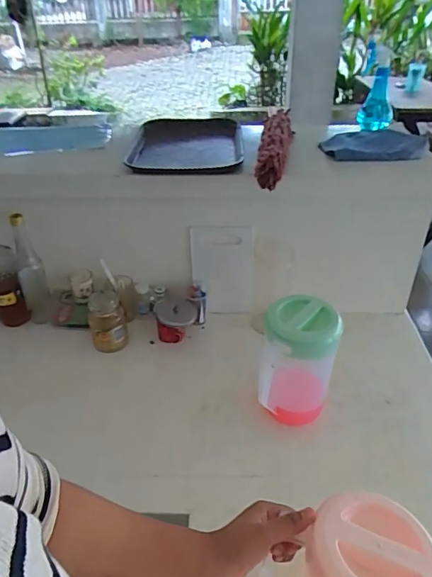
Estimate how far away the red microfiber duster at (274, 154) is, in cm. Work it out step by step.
Edges: (283, 109), (264, 189)
Physical size ≈ 17.3 cm
Apparent size = √((283 - 264)² + (189 - 109)²) = 82 px
Focal length ≈ 440 px
Distance = focal length · physical size / apparent size = 440 · 17.3 / 82 = 92.8 cm
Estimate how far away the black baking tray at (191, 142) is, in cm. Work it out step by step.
Edges: (127, 156), (243, 155)
Physical size ≈ 26.8 cm
Apparent size = √((243 - 127)² + (156 - 155)²) = 116 px
Distance = focal length · physical size / apparent size = 440 · 26.8 / 116 = 101.7 cm
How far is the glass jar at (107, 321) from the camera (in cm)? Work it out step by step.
Edges: (101, 290), (113, 352)
Physical size ≈ 14.3 cm
Apparent size = √((113 - 101)² + (352 - 290)²) = 63 px
Distance = focal length · physical size / apparent size = 440 · 14.3 / 63 = 99.9 cm
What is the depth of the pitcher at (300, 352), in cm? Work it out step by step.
Edges: (313, 297), (280, 422)
Physical size ≈ 23.1 cm
Apparent size = √((313 - 280)² + (422 - 297)²) = 129 px
Distance = focal length · physical size / apparent size = 440 · 23.1 / 129 = 78.8 cm
